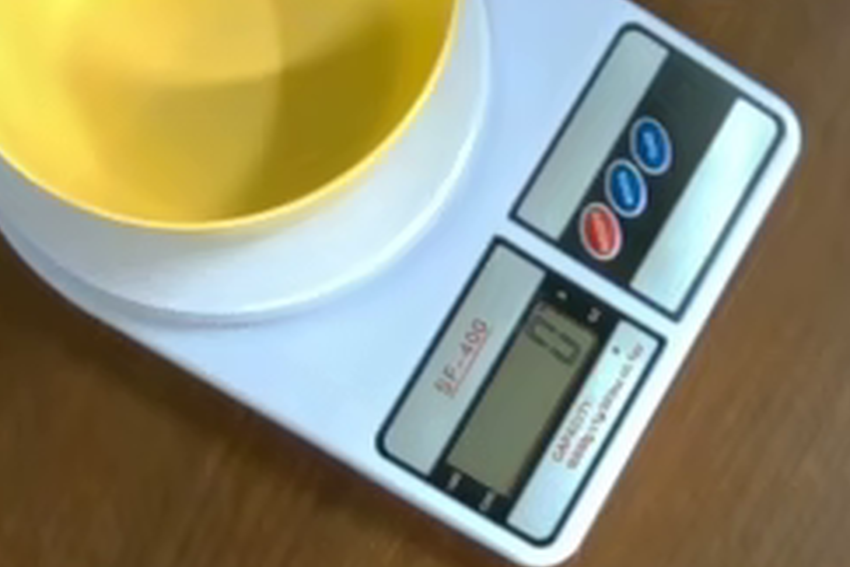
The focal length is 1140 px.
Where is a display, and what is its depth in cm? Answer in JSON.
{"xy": [550, 351], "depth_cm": 31.2}
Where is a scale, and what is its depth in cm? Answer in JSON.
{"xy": [452, 327], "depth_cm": 30.9}
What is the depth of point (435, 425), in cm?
30.7
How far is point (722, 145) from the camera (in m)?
0.323
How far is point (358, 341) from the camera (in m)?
0.306
